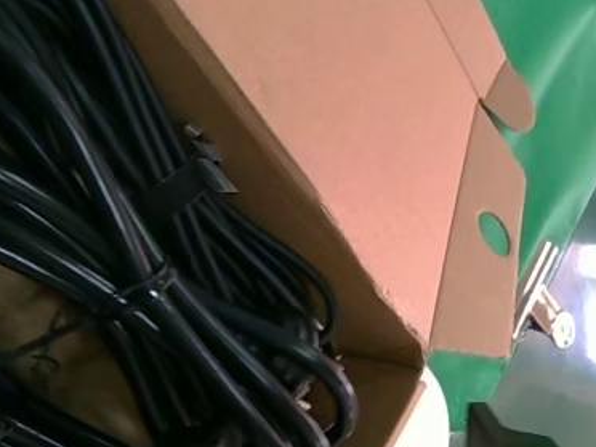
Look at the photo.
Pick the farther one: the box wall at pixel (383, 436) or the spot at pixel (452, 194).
The spot at pixel (452, 194)
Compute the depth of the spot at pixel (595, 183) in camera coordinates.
46.8 centimeters
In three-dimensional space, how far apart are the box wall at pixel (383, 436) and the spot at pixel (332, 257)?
7.1 centimeters
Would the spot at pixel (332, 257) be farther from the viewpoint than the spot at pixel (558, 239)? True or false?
False
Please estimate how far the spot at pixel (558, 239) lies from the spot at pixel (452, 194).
17.4 centimeters
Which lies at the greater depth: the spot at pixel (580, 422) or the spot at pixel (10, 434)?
The spot at pixel (580, 422)
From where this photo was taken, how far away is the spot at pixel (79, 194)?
16.5 centimeters
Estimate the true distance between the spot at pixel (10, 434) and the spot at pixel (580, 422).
253.7 centimeters
